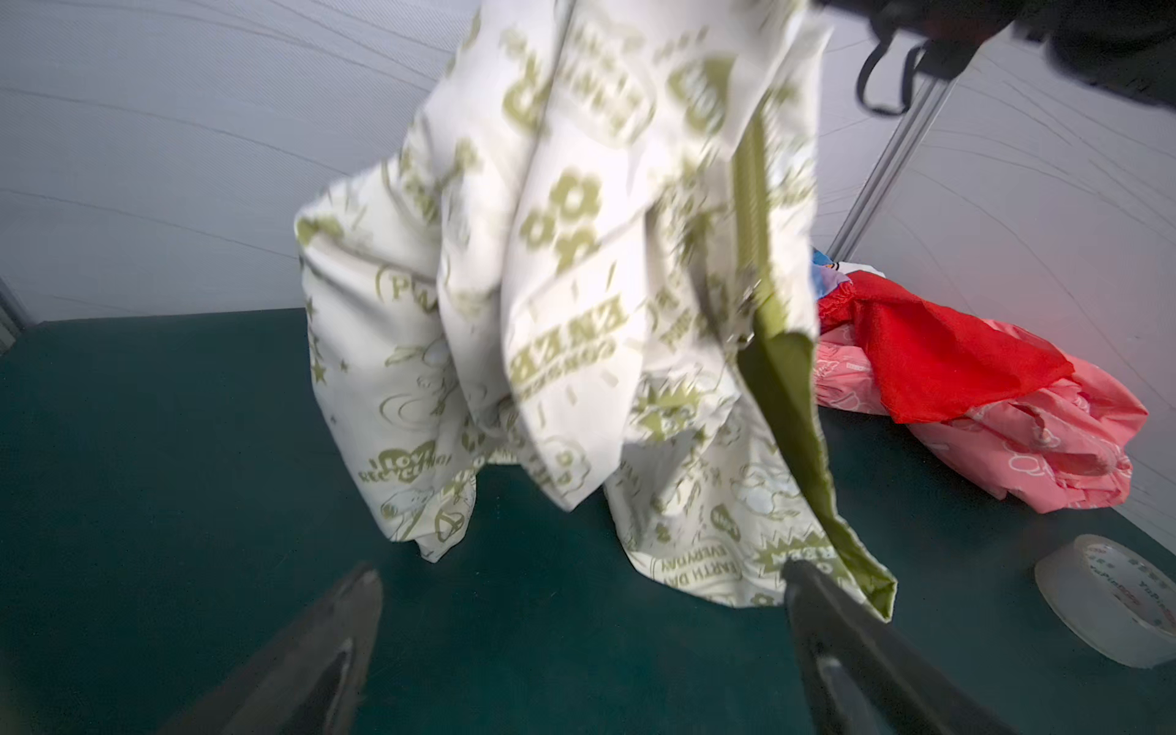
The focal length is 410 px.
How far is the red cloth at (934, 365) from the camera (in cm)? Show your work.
True span ≈ 12.9 cm
Edges: (913, 422), (956, 311)
Span in the image = √((956 − 913)² + (422 − 311)²) = 119 px
Depth = focal length × true span / span in the image = 410 × 12.9 / 119 = 44.4 cm
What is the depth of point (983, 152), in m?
0.607
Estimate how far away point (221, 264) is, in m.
0.439
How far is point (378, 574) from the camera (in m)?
0.308
